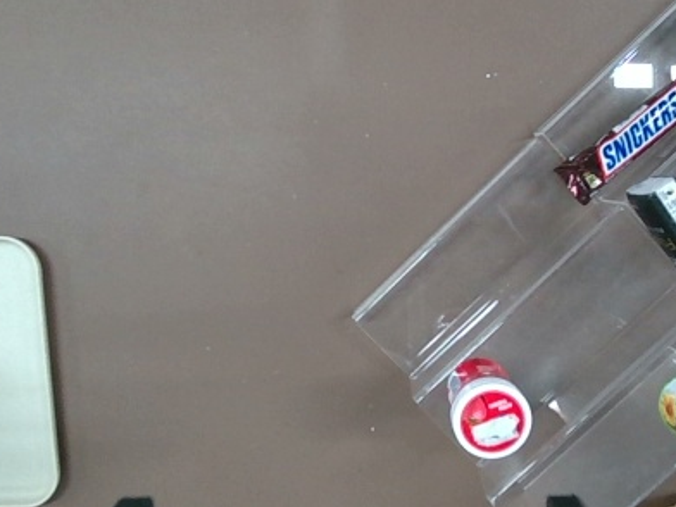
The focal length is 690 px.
What's the depth to the spot at (145,487)? (in mm)
661mm
Calculate the distance from the spot at (78,390) to the spot at (630,385). (in mm)
490mm
Which sits further from the lens, the spot at (630,385) or the spot at (33,81)?
The spot at (33,81)
what is distance of the spot at (371,137) to the camera
(in mm)
611mm
Give an estimate of the distance between the spot at (33,81) and the spot at (442,363). (in mm)
440mm
From this vantage point, how far off is the spot at (442,363)? (in mm)
607mm
Give me the range from the camera to the spot at (49,83). (in mm)
637mm
Give me the range from the camera to the spot at (78,390). (in mm)
660mm
